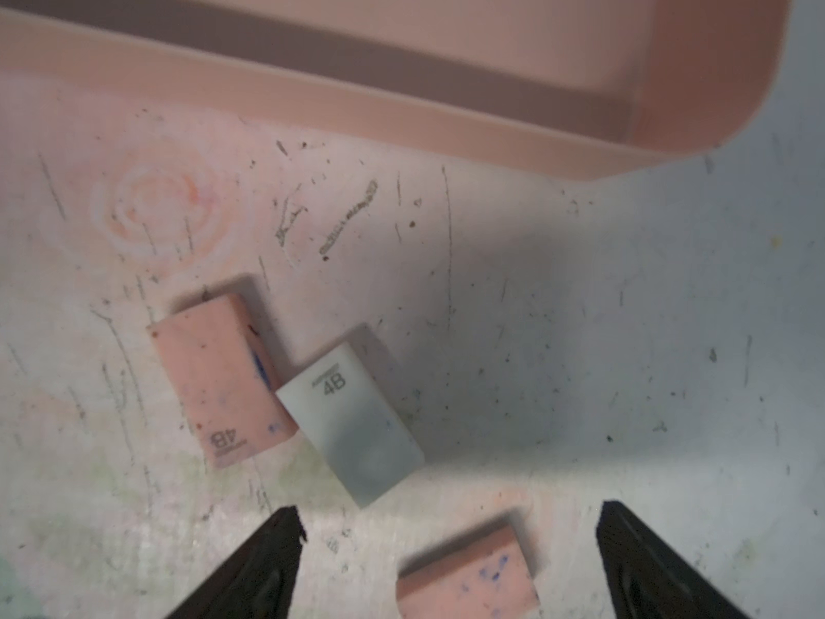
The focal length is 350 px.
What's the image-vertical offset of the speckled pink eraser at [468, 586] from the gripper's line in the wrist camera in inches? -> 1.6 down
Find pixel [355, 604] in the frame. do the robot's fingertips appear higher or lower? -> higher
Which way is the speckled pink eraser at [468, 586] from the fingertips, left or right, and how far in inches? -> 0.4 right
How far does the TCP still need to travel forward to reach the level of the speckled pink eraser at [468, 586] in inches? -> 0.2
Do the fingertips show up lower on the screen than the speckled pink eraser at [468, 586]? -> no
